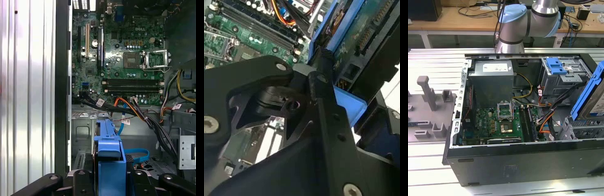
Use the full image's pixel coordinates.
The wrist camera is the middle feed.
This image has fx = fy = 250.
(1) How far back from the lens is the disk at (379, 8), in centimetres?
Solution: Approx. 11 centimetres.
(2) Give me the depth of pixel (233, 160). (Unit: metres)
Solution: Approx. 0.42 metres.
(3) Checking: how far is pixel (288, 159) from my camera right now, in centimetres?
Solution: Approx. 8 centimetres.
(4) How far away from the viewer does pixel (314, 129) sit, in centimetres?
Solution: Approx. 9 centimetres.
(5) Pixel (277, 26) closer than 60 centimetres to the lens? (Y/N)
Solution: Y.
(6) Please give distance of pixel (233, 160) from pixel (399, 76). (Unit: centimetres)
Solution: Approx. 34 centimetres.
